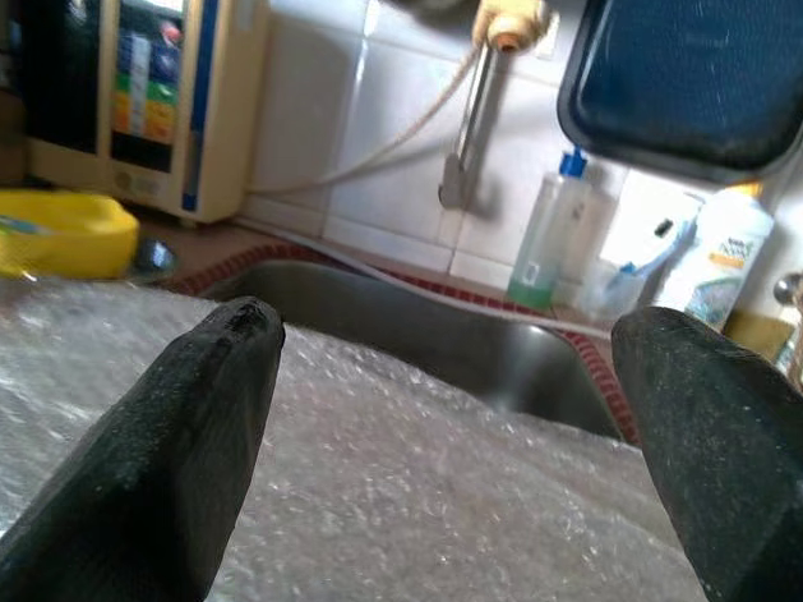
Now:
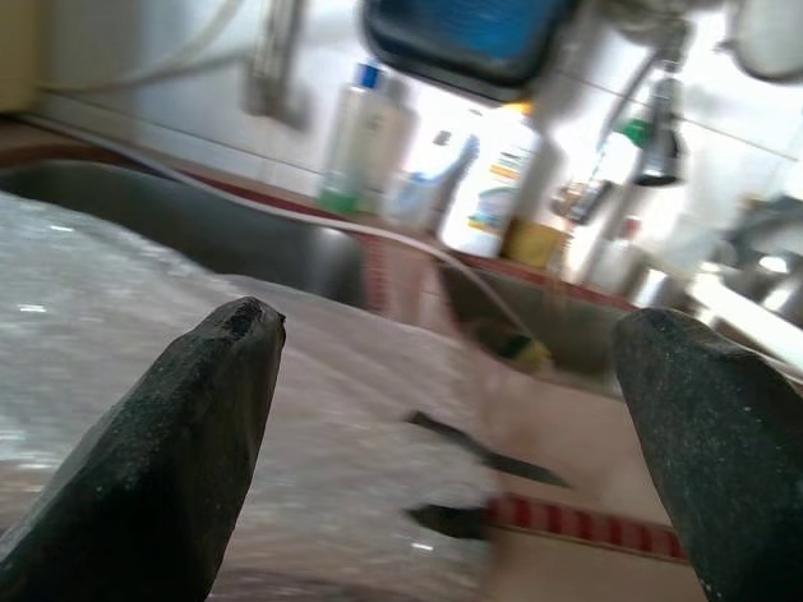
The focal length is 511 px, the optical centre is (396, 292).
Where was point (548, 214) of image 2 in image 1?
[773, 303]
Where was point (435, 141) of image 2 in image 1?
[657, 231]
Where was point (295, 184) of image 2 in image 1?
[484, 276]
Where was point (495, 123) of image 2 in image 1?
[719, 208]
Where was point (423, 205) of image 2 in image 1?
[629, 297]
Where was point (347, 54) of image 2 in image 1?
[545, 143]
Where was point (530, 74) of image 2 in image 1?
[772, 155]
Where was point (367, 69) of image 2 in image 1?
[571, 158]
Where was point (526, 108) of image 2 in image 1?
[755, 189]
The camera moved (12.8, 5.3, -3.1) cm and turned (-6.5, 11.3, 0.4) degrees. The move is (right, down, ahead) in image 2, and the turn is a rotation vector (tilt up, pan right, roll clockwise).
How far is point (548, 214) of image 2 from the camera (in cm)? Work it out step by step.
Match in image 1: (773, 303)
Lens distortion: small
Corrected for the turn = (773, 303) rotated by (6.5, -11.3, -0.4) degrees = (637, 245)
Parallax in x = 637 - 548 = 89 px
Pixels from centre = 637 - 396 = 241 px
Depth = (focal length * move right - pixels from centre * move ahead) / parallax = (511 * 12.8 - 241 * (-3.1)) / 89 = (6540.8 - (-747.1)) / 89 = 7287.9 / 89 = 81.9 cm
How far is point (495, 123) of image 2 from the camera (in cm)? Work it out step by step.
Match in image 1: (719, 208)
Lens distortion: small
Corrected for the turn = (719, 208) rotated by (6.5, -11.3, -0.4) degrees = (597, 156)
Parallax in x = 597 - 495 = 102 px
Pixels from centre = 597 - 396 = 201 px
Depth = (focal length * move right - pixels from centre * move ahead) / parallax = (511 * 12.8 - 201 * (-3.1)) / 102 = (6540.8 - (-623.1)) / 102 = 7163.9 / 102 = 70.2 cm
